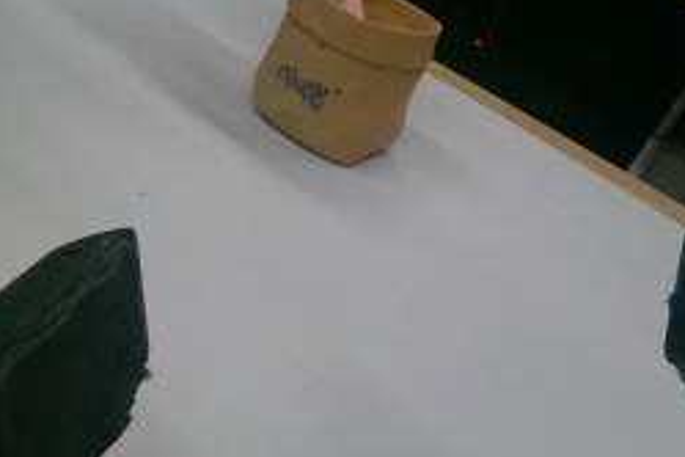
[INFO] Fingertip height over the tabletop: 88mm
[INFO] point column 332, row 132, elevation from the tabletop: 18mm
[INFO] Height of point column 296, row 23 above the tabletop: 59mm
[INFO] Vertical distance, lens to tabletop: 150mm
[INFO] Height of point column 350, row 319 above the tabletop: 0mm
